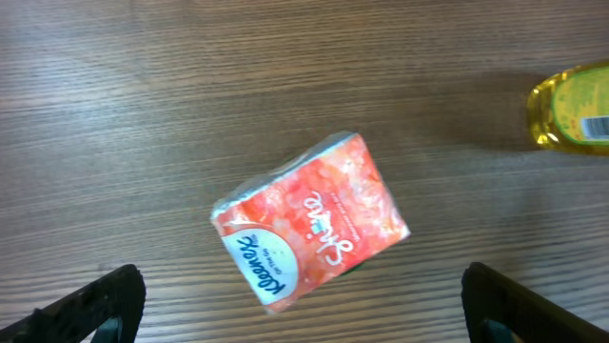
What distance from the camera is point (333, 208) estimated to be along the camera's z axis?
0.127 metres

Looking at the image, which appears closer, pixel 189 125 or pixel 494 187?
pixel 189 125

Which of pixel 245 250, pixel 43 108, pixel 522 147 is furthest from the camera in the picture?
pixel 522 147

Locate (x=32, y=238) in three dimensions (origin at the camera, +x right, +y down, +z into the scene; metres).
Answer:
(-0.205, 0.050, 0.230)

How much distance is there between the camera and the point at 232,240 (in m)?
0.125

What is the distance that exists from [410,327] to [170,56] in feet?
0.944

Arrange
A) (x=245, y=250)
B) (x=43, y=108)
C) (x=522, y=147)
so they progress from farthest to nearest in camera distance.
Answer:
(x=522, y=147), (x=43, y=108), (x=245, y=250)

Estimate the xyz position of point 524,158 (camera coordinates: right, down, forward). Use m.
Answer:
(0.180, -0.011, 0.251)

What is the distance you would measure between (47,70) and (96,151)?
2.62 inches

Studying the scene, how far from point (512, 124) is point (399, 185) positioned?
10.5 cm

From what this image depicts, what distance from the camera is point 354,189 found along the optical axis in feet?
0.415

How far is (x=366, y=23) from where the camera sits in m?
0.233

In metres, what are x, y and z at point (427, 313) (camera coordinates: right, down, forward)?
(0.103, 0.119, 0.258)

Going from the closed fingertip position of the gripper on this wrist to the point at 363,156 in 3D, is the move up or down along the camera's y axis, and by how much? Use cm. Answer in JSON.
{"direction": "up", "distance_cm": 4.0}

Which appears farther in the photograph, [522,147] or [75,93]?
[522,147]

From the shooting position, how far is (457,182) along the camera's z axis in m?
0.249

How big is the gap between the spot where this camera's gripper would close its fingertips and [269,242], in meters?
0.033

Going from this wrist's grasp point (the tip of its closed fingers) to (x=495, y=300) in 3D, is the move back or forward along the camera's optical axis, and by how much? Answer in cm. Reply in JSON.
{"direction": "back", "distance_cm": 2.1}

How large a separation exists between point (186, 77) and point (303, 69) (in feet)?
0.284

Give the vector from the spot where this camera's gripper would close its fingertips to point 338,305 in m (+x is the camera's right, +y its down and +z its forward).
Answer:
(0.028, 0.075, 0.157)

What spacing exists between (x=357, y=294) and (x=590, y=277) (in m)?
0.205

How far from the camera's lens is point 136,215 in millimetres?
234

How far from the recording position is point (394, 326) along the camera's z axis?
0.257m

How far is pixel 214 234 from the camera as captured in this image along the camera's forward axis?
0.785 feet

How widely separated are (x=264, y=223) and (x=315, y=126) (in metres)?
0.128

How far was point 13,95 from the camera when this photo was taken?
0.724 ft

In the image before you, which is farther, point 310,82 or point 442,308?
point 442,308
